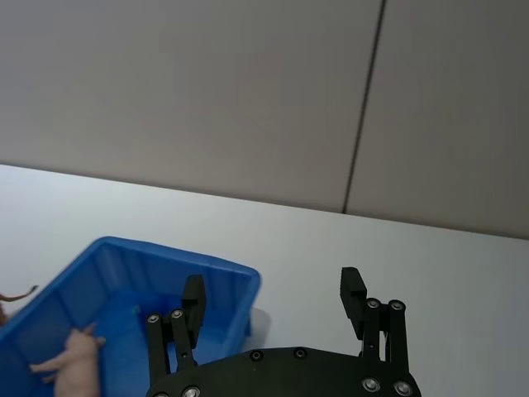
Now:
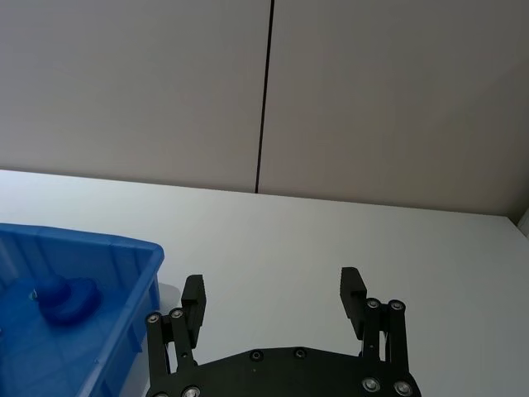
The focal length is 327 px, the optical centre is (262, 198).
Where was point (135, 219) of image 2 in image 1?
[223, 236]
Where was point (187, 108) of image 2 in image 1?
[279, 125]
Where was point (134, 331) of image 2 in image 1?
hidden
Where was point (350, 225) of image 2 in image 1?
[455, 257]
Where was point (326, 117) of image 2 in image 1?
[432, 137]
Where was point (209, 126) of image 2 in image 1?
[301, 143]
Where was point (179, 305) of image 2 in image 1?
[271, 333]
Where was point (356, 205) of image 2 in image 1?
[460, 234]
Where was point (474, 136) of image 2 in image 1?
out of view
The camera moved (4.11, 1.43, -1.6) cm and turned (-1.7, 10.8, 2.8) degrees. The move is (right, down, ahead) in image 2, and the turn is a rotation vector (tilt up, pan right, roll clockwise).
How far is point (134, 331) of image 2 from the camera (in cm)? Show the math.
Same point in image 1: hidden, so can't triangulate
Depth ≈ 27.1 cm
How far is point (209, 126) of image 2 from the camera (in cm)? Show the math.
Same point in image 1: (301, 143)
Lens distortion: small
With the camera's turn undone = (301, 143) rotated by (1.7, -10.8, -2.8) degrees = (236, 133)
Disparity in x = 236 − 209 = 27 px
Pixels from centre = 236 − 262 = -26 px
Depth = (focal length × move right − pixels from centre × move ahead) ÷ disparity = (327 × 4.11 − (-26) × (-1.6)) ÷ 27 = (1343.97 − 41.6) ÷ 27 = 1302.37 ÷ 27 = 48.2 cm
